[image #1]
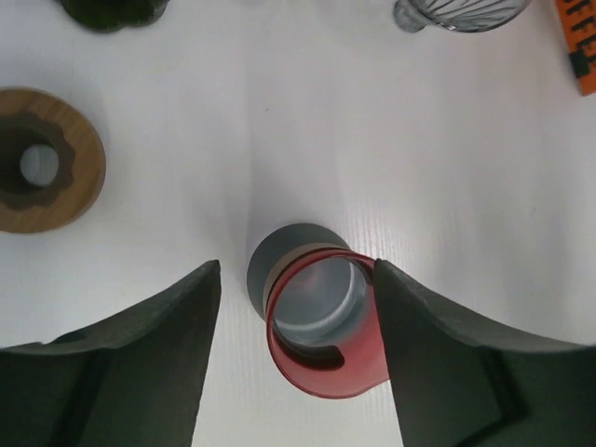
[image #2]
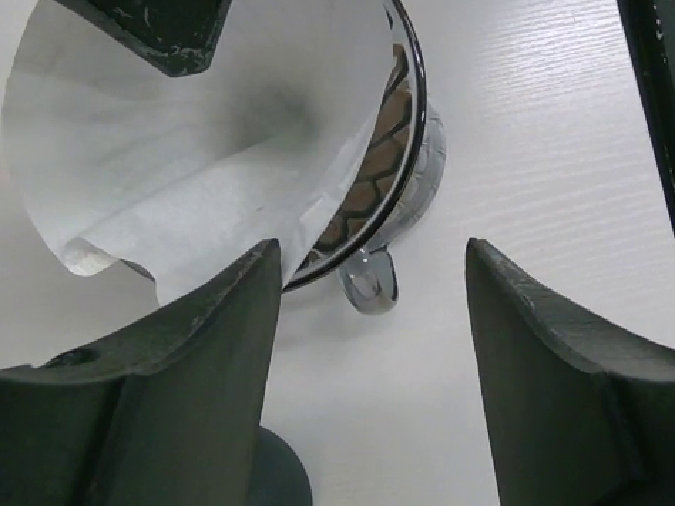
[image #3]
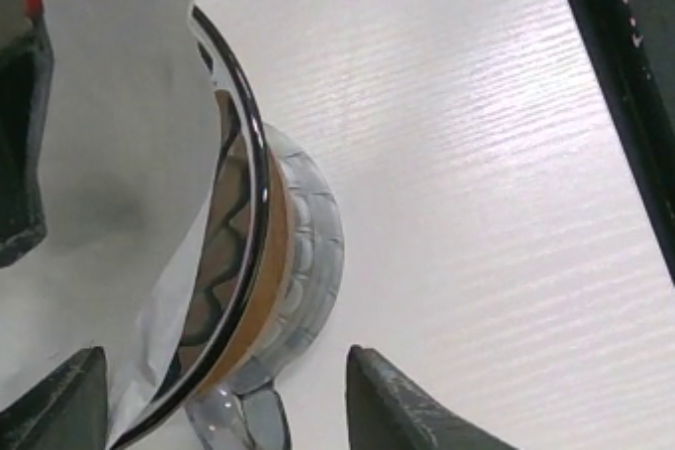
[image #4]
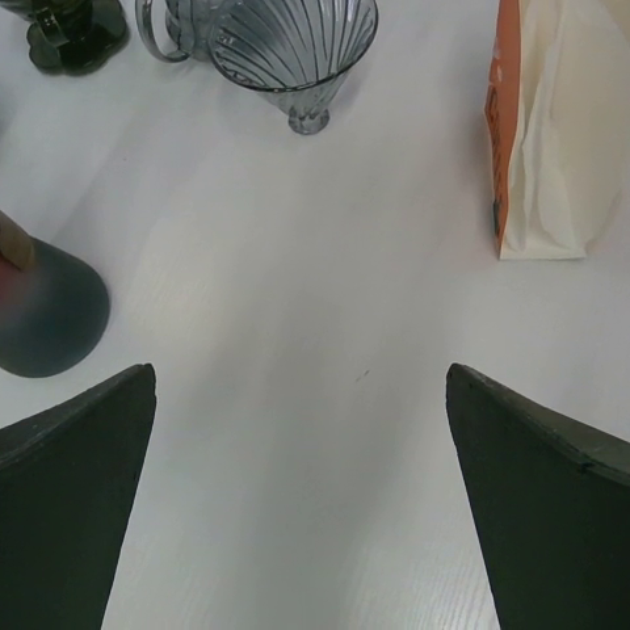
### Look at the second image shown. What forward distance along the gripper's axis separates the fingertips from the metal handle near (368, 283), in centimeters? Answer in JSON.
{"value_cm": 5.6}

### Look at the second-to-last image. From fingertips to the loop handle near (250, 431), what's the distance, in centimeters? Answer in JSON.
{"value_cm": 14.1}

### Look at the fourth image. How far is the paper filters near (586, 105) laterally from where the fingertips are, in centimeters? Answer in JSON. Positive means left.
{"left_cm": -14.5}

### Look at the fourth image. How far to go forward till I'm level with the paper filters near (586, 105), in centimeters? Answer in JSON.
{"value_cm": 16.6}

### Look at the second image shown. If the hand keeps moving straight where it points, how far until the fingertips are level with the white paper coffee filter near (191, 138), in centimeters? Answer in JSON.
{"value_cm": 4.8}

